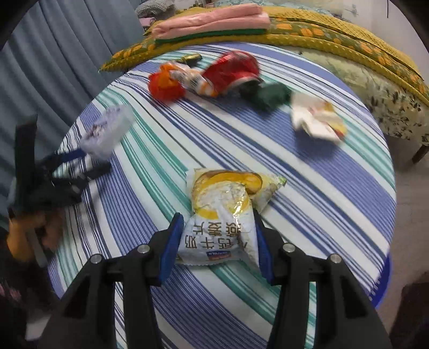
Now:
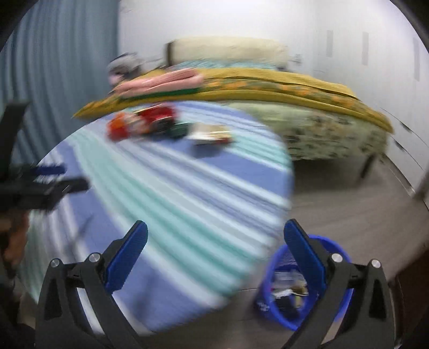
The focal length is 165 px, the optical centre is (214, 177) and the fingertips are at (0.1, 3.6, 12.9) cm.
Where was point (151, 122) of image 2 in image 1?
[227, 84]
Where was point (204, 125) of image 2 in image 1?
[302, 95]
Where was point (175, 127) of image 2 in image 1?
[261, 93]
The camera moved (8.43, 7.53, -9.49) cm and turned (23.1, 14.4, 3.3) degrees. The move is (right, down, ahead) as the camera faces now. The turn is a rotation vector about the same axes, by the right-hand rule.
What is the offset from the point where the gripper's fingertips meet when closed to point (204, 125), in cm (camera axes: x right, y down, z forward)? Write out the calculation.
In image 1: (302, 95)
Lens distortion: too large to triangulate
Depth by eye: about 31.3 cm
Right of the camera: about -2.0 cm
Down from the camera: about -10.2 cm
Offset = (right, down, depth) - fingertips = (-2.0, -10.2, 31.3) - (0.1, 3.6, 12.9) = (-2.1, -13.8, 18.4) cm
Between the fingers? no
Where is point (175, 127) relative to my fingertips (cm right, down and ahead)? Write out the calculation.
In image 1: (261, 93)
Lens distortion: too large to triangulate
Depth by eye: about 31.9 cm
Right of the camera: about -8.0 cm
Down from the camera: about -10.1 cm
Offset = (right, down, depth) - fingertips = (-8.0, -10.1, 31.9) - (0.1, 3.6, 12.9) = (-8.1, -13.7, 19.0) cm
Between the fingers? no
